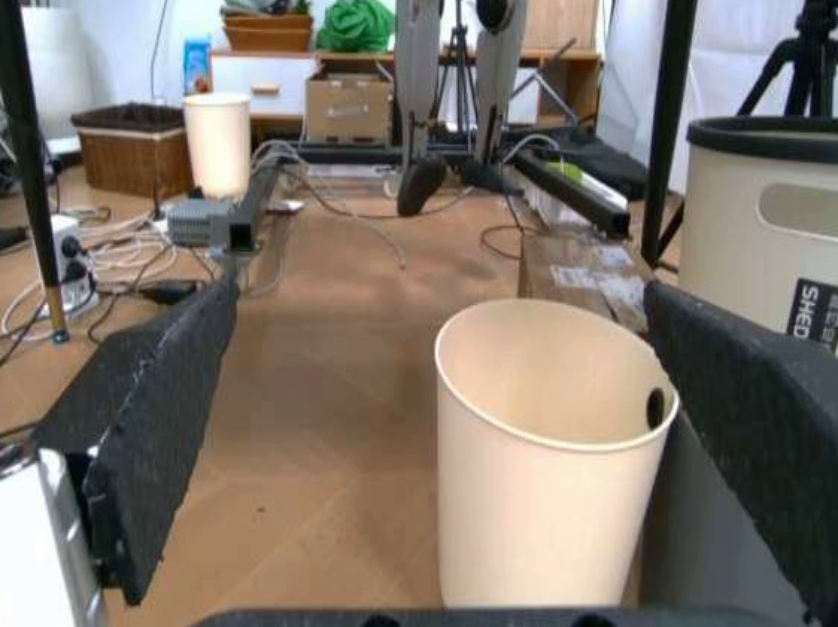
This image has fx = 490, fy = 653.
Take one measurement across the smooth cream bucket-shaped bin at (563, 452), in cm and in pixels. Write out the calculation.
Physical span ≈ 19.7 cm
Edges: (437, 452), (662, 452)
Span in pixels = 662 − 437 = 225 px
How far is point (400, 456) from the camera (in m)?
0.775
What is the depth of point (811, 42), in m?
0.920
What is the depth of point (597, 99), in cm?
236.1
